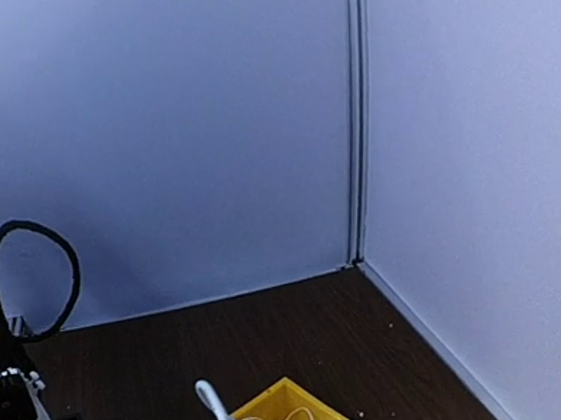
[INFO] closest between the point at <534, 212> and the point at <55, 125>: the point at <534, 212>
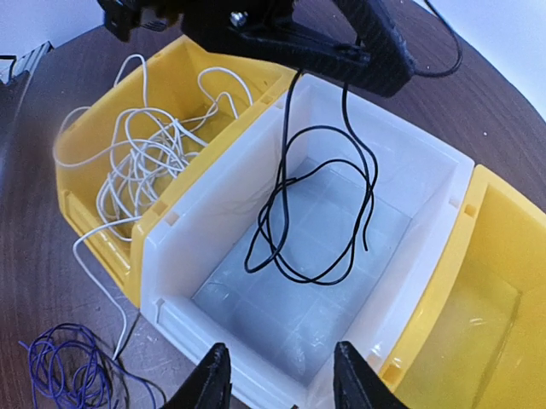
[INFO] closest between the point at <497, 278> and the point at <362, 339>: the point at <362, 339>
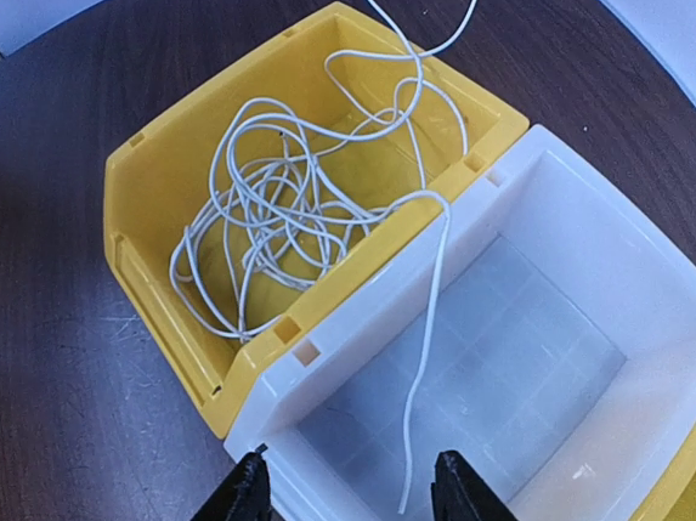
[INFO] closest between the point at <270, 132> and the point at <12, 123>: the point at <270, 132>
